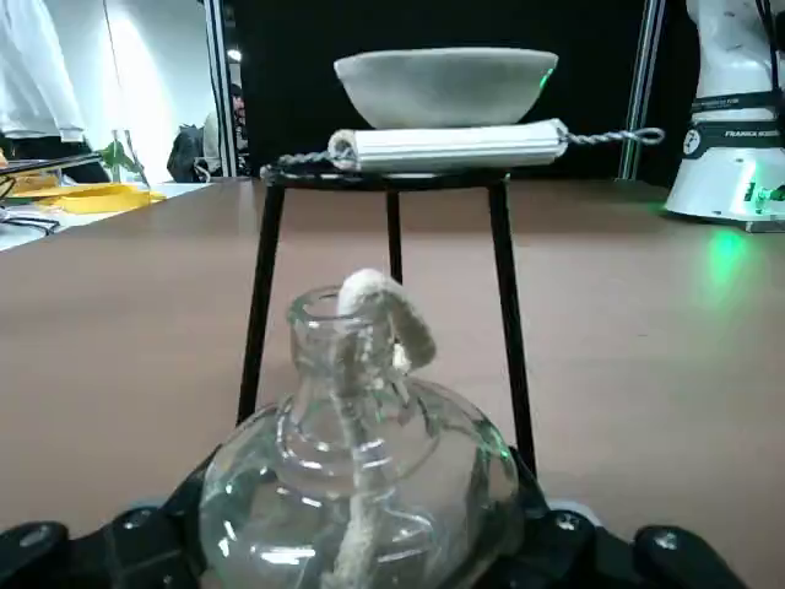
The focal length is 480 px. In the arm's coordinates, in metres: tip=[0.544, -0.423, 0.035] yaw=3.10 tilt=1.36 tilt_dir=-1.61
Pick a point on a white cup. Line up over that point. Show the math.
White cup: at (447, 87)
Spot straight below the gripper: (369, 455)
Gap right in the image ~ 0.024 m
Gap up in the image ~ 0.003 m
Image right, in the arm's axes = (cos(yaw), sin(yaw)) = (cos(3.10), sin(3.10)) = (-0.999, 0.042)
Image up, in the arm's axes = (-sin(yaw), cos(yaw)) = (-0.042, -0.999)
Move = gap right * image right + gap up * image up = 0.024 * (-0.999, 0.042) + 0.003 * (-0.042, -0.999) = (-0.024, -0.002) m
Goal = tip + move = (0.544, -0.423) + (-0.024, -0.002) = (0.520, -0.425) m
Length of the move = sqrt((-0.024)**2 + (-0.002)**2) = 0.024 m
Lined up already (within 0.02 m)? 0.024 >= 0.02, so no
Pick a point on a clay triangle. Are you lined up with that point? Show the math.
Clay triangle: at (455, 149)
Spot straight below the gripper: (369, 455)
Gap right in the image ~ 0.026 m
Gap up in the image ~ 0.003 m
Image right, in the arm's axes = (cos(yaw), sin(yaw)) = (cos(3.10), sin(3.10)) = (-0.999, 0.042)
Image up, in the arm's axes = (-sin(yaw), cos(yaw)) = (-0.042, -0.999)
Move = gap right * image right + gap up * image up = 0.026 * (-0.999, 0.042) + 0.003 * (-0.042, -0.999) = (-0.026, -0.002) m
Goal = tip + move = (0.544, -0.423) + (-0.026, -0.002) = (0.518, -0.425) m
Length of the move = sqrt((-0.026)**2 + (-0.002)**2) = 0.026 m
Lined up (within 0.02 m)? 0.026 >= 0.02, so no
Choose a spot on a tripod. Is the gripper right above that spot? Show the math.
Tripod: at (510, 306)
Spot straight below the gripper: (369, 455)
Gap right in the image ~ 0.046 m
Gap up in the image ~ 0.010 m
Image right, in the arm's axes = (cos(yaw), sin(yaw)) = (cos(3.10), sin(3.10)) = (-0.999, 0.042)
Image up, in the arm's axes = (-sin(yaw), cos(yaw)) = (-0.042, -0.999)
Move = gap right * image right + gap up * image up = 0.046 * (-0.999, 0.042) + 0.010 * (-0.042, -0.999) = (-0.046, -0.008) m
Goal = tip + move = (0.544, -0.423) + (-0.046, -0.008) = (0.498, -0.431) m
Length of the move = sqrt((-0.046)**2 + (-0.008)**2) = 0.047 m
Lined up (within 0.02 m)? 0.047 >= 0.02, so no
